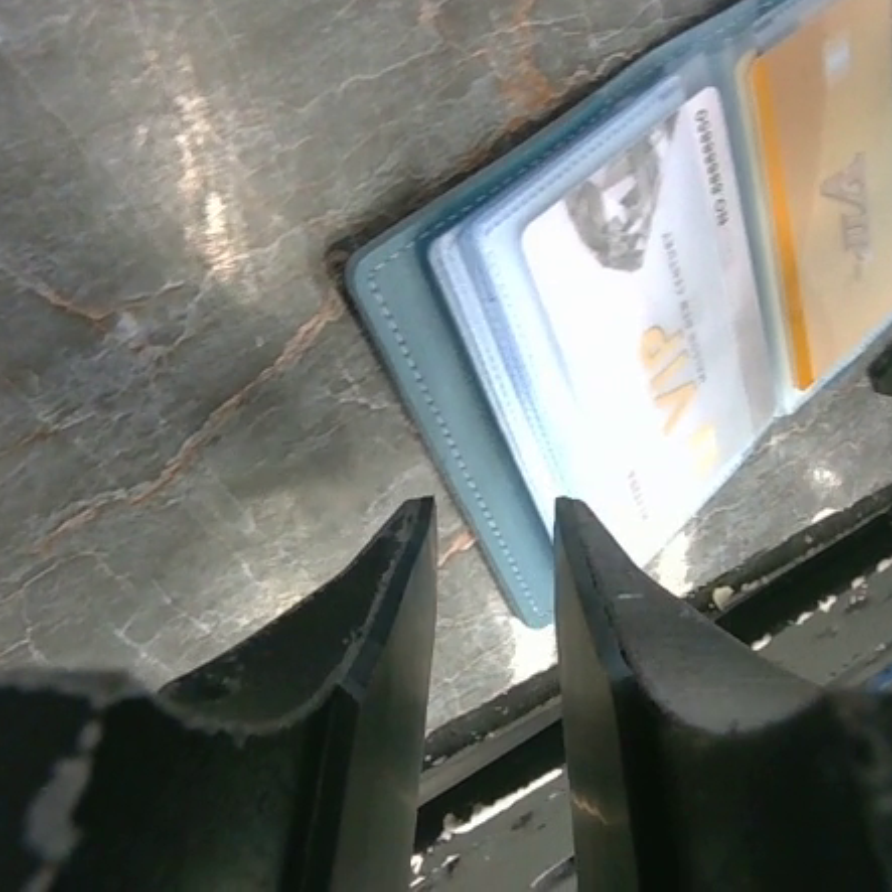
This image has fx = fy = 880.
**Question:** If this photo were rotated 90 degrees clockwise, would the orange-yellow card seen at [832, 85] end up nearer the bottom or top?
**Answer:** bottom

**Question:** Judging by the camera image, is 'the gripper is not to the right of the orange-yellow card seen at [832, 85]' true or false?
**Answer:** true

